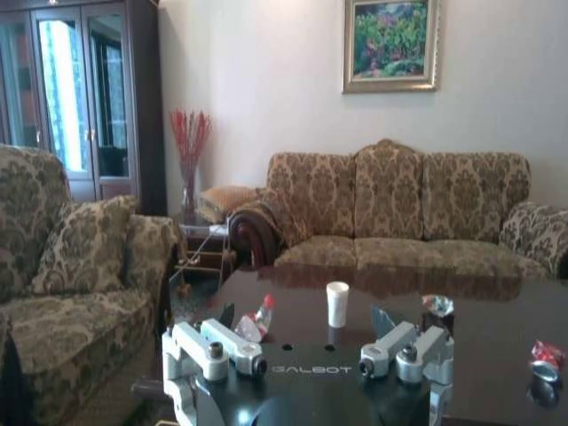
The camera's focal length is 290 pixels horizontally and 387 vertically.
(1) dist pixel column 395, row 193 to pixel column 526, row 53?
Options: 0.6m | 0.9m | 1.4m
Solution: 1.4m
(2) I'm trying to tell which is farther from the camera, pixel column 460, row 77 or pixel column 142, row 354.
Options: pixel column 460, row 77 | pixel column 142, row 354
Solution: pixel column 460, row 77
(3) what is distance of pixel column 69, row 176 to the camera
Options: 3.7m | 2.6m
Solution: 2.6m
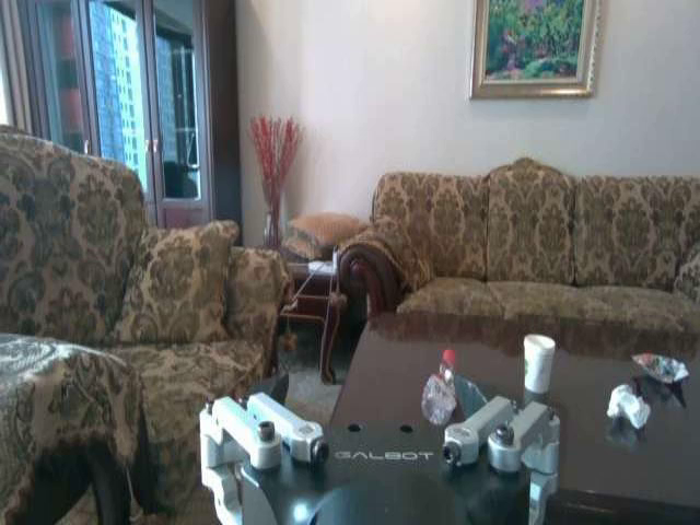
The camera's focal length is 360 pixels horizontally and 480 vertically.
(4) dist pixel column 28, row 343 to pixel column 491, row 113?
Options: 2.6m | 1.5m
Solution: 2.6m
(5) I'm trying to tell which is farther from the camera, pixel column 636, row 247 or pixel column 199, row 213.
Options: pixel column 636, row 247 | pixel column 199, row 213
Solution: pixel column 199, row 213
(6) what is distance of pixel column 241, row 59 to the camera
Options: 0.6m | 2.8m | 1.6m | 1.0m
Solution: 2.8m
